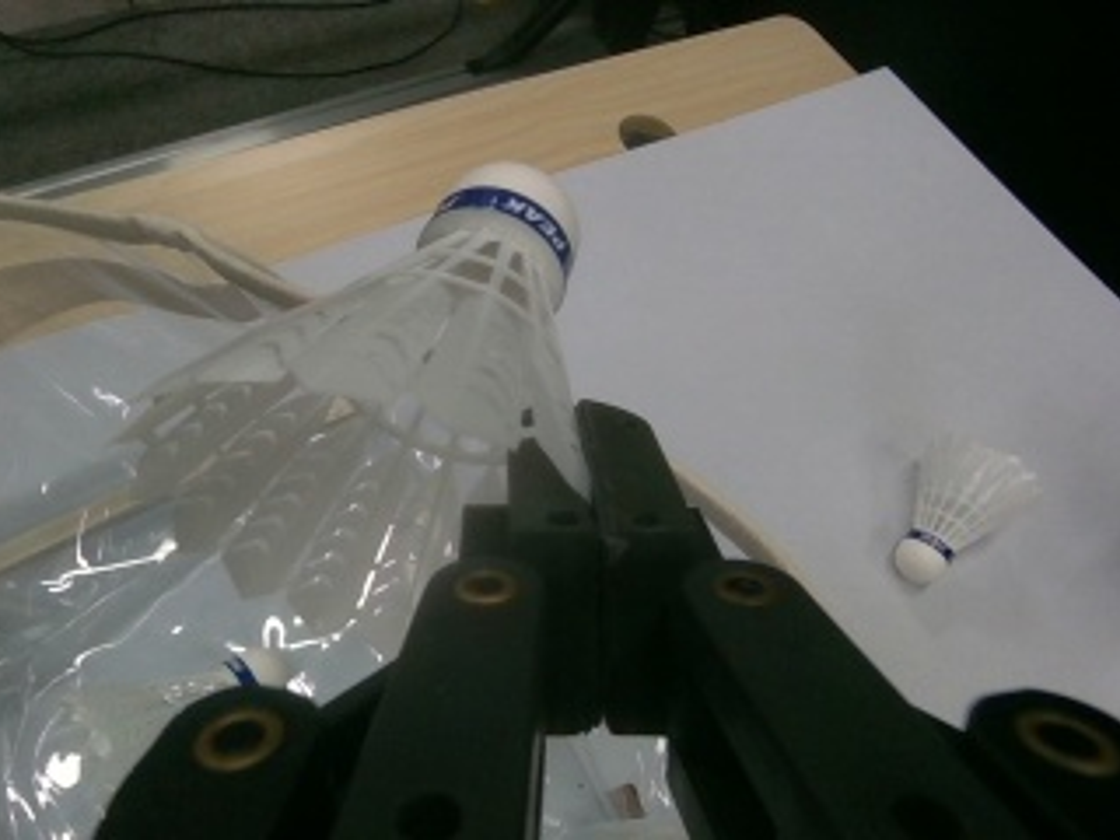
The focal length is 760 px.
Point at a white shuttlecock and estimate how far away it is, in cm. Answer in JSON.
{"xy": [978, 484], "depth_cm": 40.3}
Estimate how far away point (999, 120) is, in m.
0.702
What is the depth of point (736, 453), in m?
0.429
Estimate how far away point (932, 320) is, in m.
0.515
